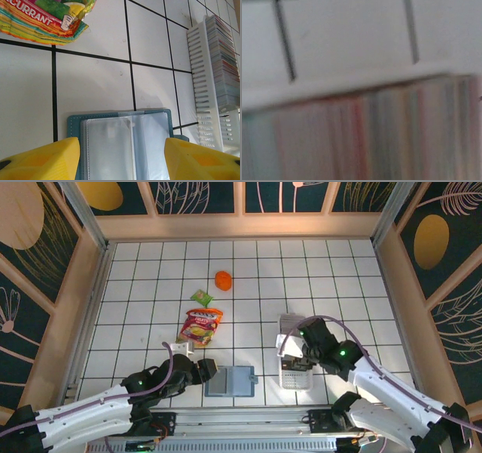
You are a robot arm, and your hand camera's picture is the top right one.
For this image, determine the depth of the credit cards seen at [326, 173]. (Unit: cm) No need to be exact. Write numbers in words. Answer: Thirteen centimetres.
For this image, determine the depth of the point at [316, 134]. (Unit: cm) No need to be exact. Write numbers in words. Answer: Thirteen centimetres.
For this image, determine the depth of the point at [392, 124]. (Unit: cm) No need to be exact. Write numbers in words. Answer: Sixteen centimetres.
For this image, determine the depth of the point at [298, 68]. (Unit: cm) No need to be exact. Write numbers in words. Answer: Nineteen centimetres.
For this image, determine the depth of the point at [390, 118]. (Unit: cm) No need to be exact. Write numbers in words. Answer: Sixteen centimetres.
For this image, determine the depth of the point at [272, 170]. (Unit: cm) No need to be exact. Write numbers in words. Answer: Twelve centimetres.
